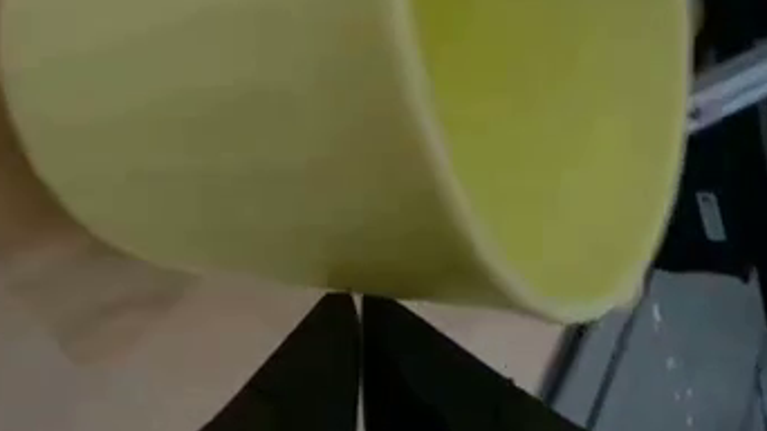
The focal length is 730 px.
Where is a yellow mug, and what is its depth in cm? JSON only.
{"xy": [344, 21], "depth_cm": 7.1}
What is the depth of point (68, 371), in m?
0.141
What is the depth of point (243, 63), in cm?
8.2
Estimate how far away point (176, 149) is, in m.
0.096
